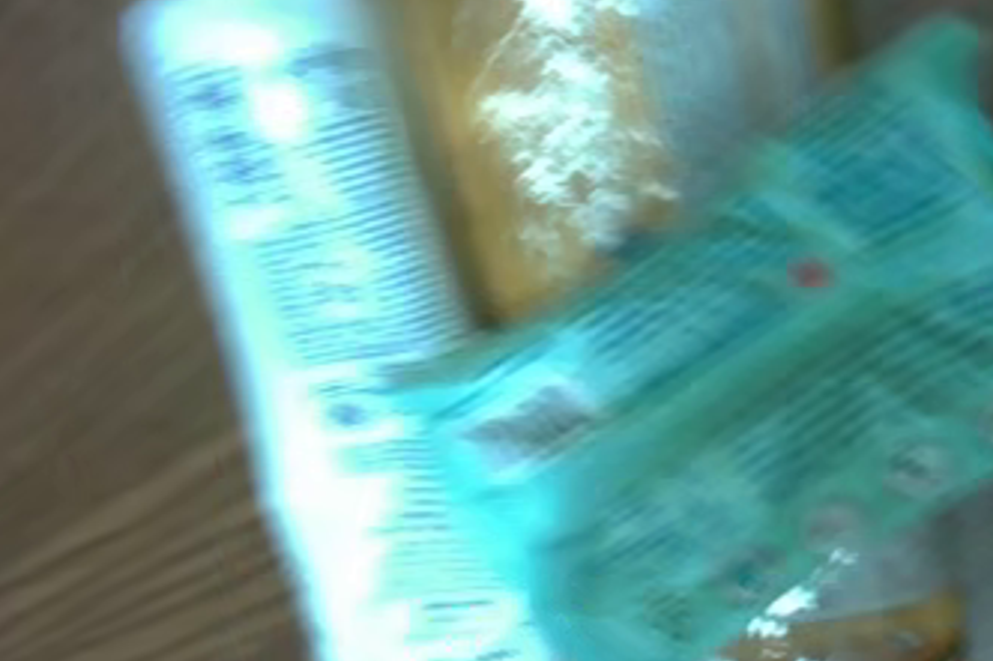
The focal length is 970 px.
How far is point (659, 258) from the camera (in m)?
0.174
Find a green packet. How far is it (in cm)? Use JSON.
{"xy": [704, 432], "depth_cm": 17.5}
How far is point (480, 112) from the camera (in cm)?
18.9
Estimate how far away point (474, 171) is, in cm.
19.2
